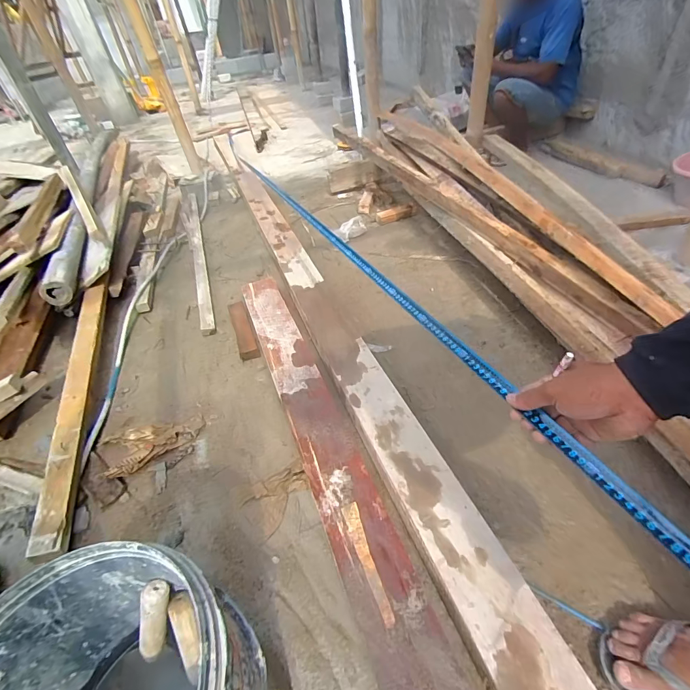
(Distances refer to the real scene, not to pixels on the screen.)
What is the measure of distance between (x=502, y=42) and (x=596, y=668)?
2717mm

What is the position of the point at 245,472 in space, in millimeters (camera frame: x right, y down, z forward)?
(-244, 311, 906)

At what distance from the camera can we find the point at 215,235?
1.887 metres

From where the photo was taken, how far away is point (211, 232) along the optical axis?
192.8 cm

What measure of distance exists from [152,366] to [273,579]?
2.657ft

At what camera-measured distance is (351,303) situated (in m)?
1.303

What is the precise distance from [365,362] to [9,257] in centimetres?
136.6

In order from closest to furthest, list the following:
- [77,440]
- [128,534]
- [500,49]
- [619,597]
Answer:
[619,597] → [128,534] → [77,440] → [500,49]

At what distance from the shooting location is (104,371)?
1.224m

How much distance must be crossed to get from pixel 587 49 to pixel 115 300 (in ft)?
9.130

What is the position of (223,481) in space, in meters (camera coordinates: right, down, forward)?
(-0.292, 0.330, 0.892)

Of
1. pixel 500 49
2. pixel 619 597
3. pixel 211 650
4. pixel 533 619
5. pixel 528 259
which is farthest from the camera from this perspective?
pixel 500 49

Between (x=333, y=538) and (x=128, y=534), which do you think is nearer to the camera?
(x=333, y=538)

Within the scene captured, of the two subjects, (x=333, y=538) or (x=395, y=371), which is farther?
(x=395, y=371)

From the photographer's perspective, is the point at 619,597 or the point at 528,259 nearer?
the point at 619,597

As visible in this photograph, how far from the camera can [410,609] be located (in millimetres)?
599

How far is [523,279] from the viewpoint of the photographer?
1.060m

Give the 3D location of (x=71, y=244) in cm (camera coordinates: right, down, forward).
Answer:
(-108.1, -39.7, 146.2)

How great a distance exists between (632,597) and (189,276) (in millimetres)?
1758

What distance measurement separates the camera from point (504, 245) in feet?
3.837

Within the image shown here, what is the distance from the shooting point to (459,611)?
58.9 centimetres

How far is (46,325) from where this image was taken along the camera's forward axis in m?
1.408

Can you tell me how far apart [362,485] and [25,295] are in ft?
4.662
